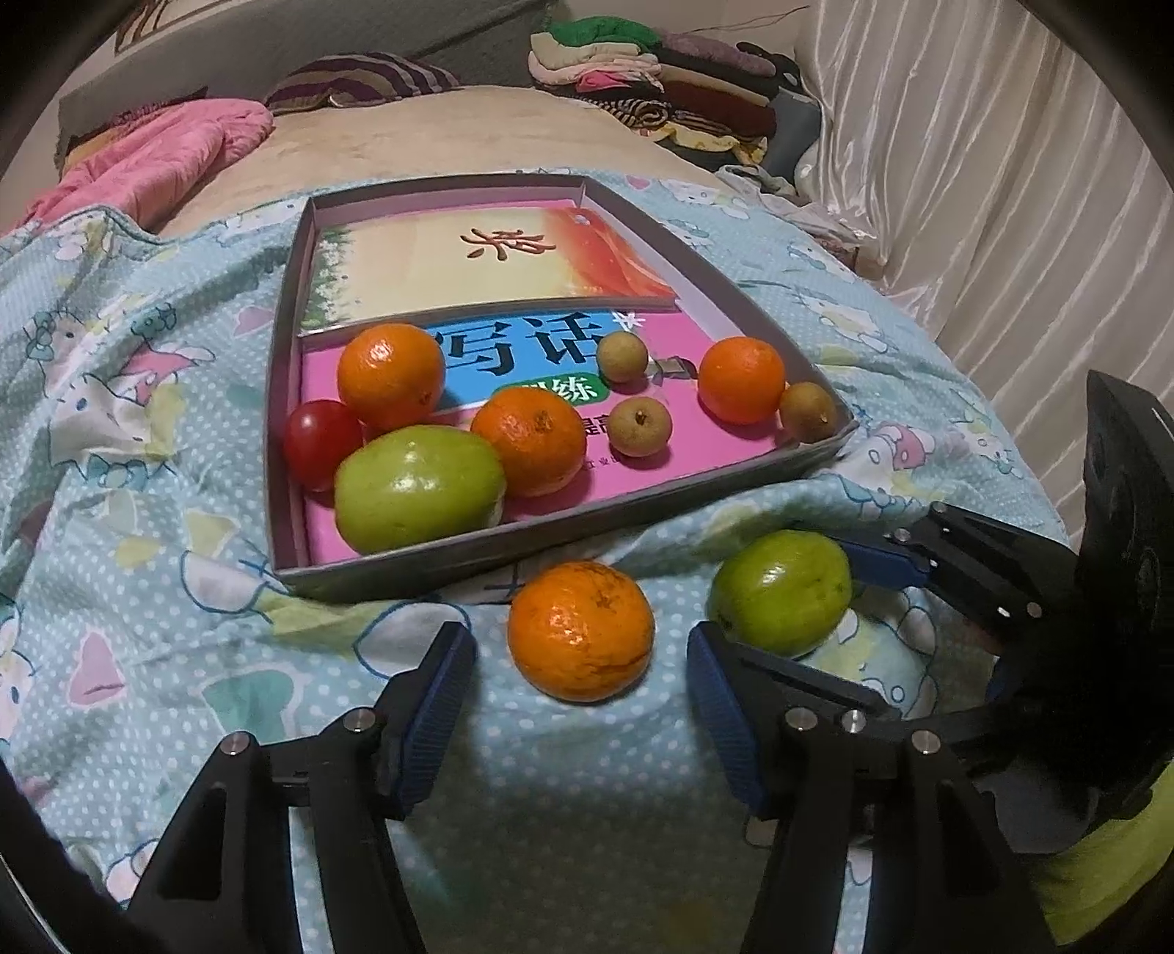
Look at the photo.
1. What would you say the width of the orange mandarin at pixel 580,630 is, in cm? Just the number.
4.0
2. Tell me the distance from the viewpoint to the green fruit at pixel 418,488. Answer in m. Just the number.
0.108
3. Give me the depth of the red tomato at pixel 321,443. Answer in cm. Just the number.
12.1
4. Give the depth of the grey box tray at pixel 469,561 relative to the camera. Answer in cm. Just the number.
11.8
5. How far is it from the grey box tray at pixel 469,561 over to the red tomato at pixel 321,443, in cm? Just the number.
6.1
